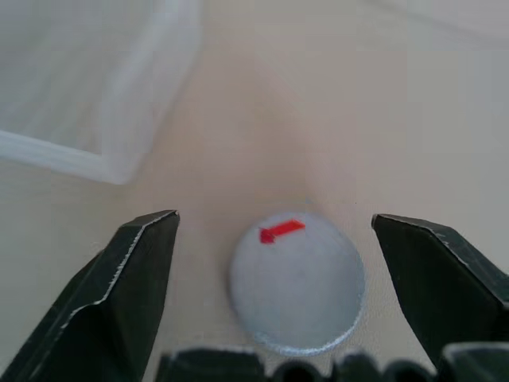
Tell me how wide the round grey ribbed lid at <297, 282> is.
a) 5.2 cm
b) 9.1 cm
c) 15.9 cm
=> a
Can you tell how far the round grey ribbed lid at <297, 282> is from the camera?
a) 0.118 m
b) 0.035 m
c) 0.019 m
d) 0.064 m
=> a
